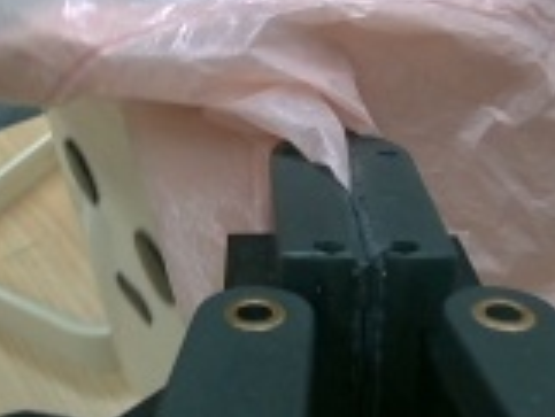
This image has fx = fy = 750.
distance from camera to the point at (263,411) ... 5.9 centimetres
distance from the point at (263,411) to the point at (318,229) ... 3.0 centimetres
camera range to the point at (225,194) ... 13.9 centimetres
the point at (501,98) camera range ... 12.2 centimetres
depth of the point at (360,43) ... 11.6 centimetres
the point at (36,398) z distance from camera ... 43.2 centimetres
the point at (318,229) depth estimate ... 8.6 centimetres
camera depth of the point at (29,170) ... 56.3 centimetres
